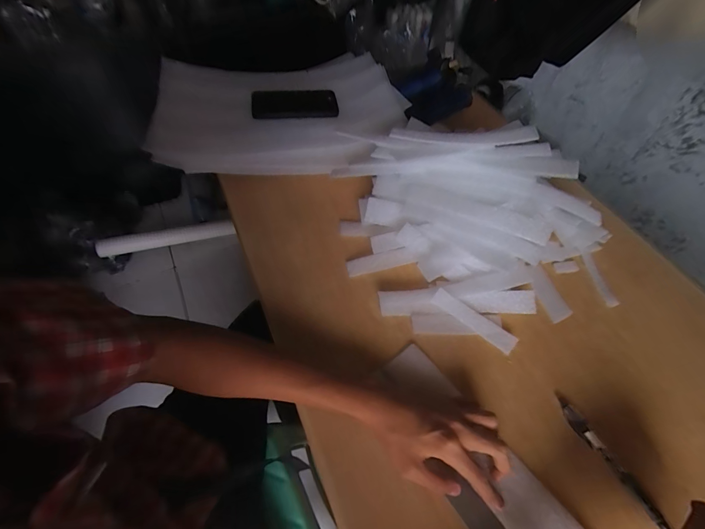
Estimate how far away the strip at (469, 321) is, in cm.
43.3
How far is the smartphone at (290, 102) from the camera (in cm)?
60.6
